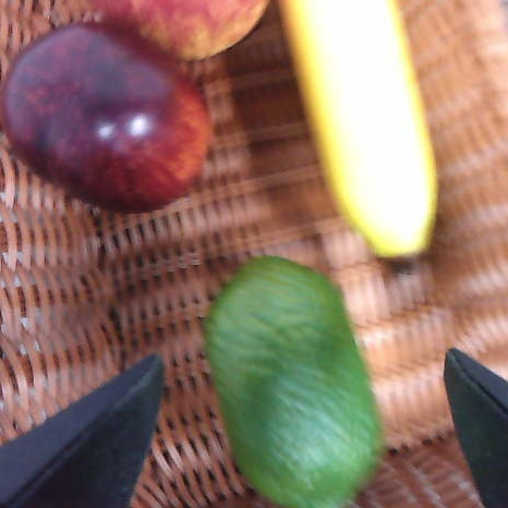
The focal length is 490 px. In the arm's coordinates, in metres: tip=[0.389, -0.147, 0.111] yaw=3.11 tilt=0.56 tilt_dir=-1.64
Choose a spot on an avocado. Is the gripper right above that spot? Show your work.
Avocado: pixel (292, 386)
Where the gripper would land: (307, 362)
Error right in the image ~ -0.005 m
Error up in the image ~ -0.007 m
Image right, in the arm's axes = (cos(yaw), sin(yaw)) = (cos(3.11), sin(3.11)) = (-1.000, 0.032)
Image up, in the arm's axes = (-sin(yaw), cos(yaw)) = (-0.032, -1.000)
Move = error right * image right + error up * image up = -0.005 * (-1.000, 0.032) + (-0.007) * (-0.032, -1.000) = (0.005, 0.007) m
New position = tip + move = (0.389, -0.147) + (0.005, 0.007) = (0.394, -0.140) m
Length of the move = sqrt(0.005**2 + 0.007**2) = 0.009 m
Lined up (within 0.02 m)? 0.009 < 0.02, so yes
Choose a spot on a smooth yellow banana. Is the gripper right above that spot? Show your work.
Smooth yellow banana: pixel (364, 115)
Where the gripper would land: (307, 362)
Error right in the image ~ 0.020 m
Error up in the image ~ 0.085 m
Image right, in the arm's axes = (cos(yaw), sin(yaw)) = (cos(3.11), sin(3.11)) = (-1.000, 0.032)
Image up, in the arm's axes = (-sin(yaw), cos(yaw)) = (-0.032, -1.000)
Move = error right * image right + error up * image up = 0.020 * (-1.000, 0.032) + 0.085 * (-0.032, -1.000) = (-0.023, -0.084) m
New position = tip + move = (0.389, -0.147) + (-0.023, -0.084) = (0.366, -0.231) m
Length of the move = sqrt((-0.023)**2 + (-0.084)**2) = 0.087 m
Lined up (within 0.02 m)? 0.087 >= 0.02, so no
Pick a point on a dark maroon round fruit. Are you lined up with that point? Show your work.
Dark maroon round fruit: pixel (106, 115)
Where the gripper would land: (307, 362)
Error right in the image ~ -0.061 m
Error up in the image ~ 0.074 m
Image right, in the arm's axes = (cos(yaw), sin(yaw)) = (cos(3.11), sin(3.11)) = (-1.000, 0.032)
Image up, in the arm's axes = (-sin(yaw), cos(yaw)) = (-0.032, -1.000)
Move = error right * image right + error up * image up = -0.061 * (-1.000, 0.032) + 0.074 * (-0.032, -1.000) = (0.059, -0.076) m
New position = tip + move = (0.389, -0.147) + (0.059, -0.076) = (0.448, -0.223) m
Length of the move = sqrt(0.059**2 + (-0.076)**2) = 0.096 m
Lined up (within 0.02 m)? 0.096 >= 0.02, so no
